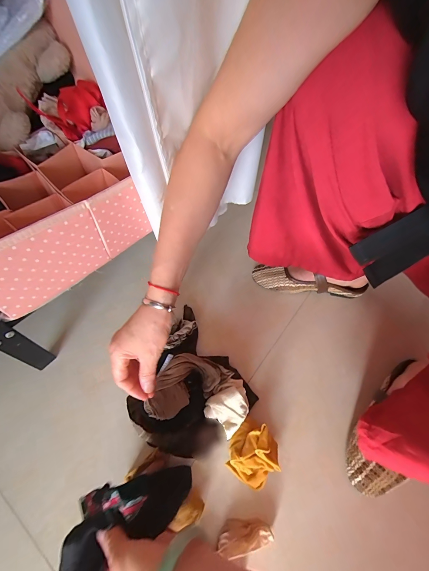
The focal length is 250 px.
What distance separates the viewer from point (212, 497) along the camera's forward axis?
1.192 ft

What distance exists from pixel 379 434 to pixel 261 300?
304mm

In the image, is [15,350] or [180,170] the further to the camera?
[15,350]

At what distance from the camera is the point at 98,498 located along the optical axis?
11.42 inches

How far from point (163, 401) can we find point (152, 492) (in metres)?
0.104

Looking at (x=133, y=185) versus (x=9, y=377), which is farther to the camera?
(x=9, y=377)

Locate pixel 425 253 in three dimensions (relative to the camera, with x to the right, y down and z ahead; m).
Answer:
(0.239, -0.036, 0.288)

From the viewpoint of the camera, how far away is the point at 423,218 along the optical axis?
0.931 ft

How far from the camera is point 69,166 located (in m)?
0.410

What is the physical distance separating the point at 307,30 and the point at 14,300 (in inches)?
15.63

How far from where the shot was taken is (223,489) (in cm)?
37.1

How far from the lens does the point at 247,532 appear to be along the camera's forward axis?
1.101 feet

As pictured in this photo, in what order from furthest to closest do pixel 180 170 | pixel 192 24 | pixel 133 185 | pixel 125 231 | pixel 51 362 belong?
pixel 51 362, pixel 125 231, pixel 133 185, pixel 180 170, pixel 192 24

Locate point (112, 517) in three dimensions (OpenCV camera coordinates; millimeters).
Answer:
(-103, 235, 257)

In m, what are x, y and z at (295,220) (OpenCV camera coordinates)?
(0.127, -0.102, 0.400)

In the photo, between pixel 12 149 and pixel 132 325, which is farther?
pixel 12 149

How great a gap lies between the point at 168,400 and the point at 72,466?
0.575 feet

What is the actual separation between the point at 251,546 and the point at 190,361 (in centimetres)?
23.9

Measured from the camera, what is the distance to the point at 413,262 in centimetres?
29.5

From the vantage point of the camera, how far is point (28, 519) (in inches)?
13.23

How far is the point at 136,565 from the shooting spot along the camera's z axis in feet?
0.657

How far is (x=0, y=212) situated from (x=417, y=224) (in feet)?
1.631

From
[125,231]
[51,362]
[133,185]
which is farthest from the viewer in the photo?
[51,362]
